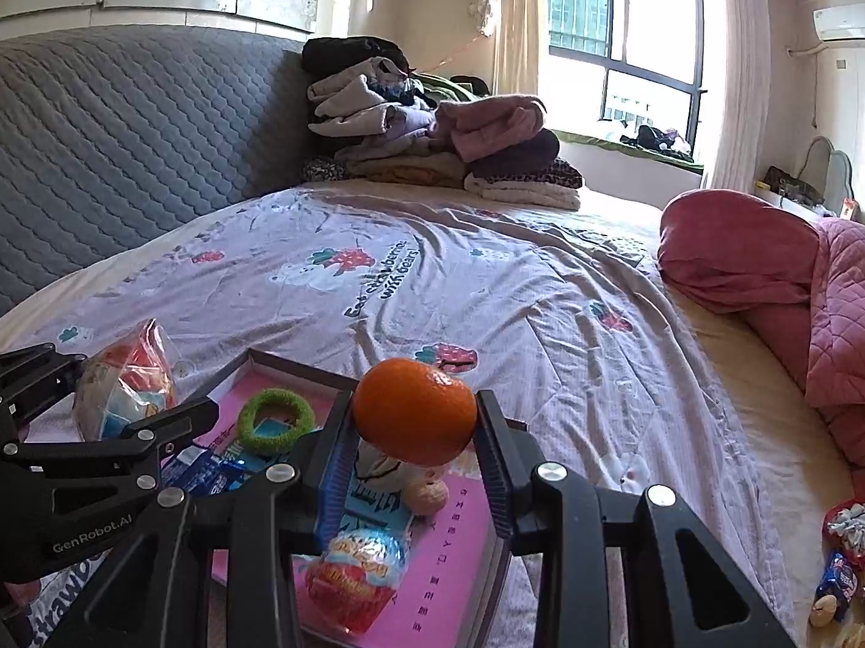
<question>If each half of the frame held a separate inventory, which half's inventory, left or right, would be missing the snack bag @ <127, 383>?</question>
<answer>Right.</answer>
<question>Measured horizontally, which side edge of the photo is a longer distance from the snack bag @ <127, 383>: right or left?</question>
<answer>Right.</answer>
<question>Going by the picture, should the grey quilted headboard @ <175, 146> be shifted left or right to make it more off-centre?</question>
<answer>Left.</answer>
